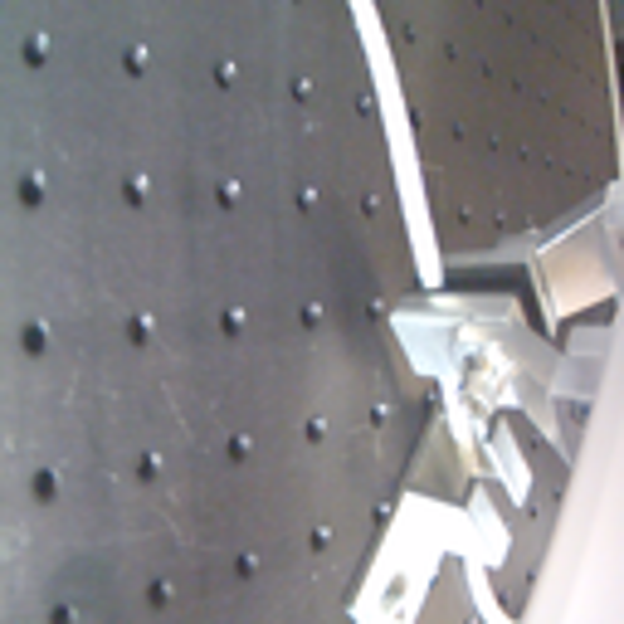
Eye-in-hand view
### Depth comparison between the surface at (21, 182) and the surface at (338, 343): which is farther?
surface at (338, 343)

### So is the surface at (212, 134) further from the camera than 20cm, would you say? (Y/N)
N

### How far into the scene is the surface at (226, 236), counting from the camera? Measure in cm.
12.9

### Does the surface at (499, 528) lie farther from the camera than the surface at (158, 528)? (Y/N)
Y

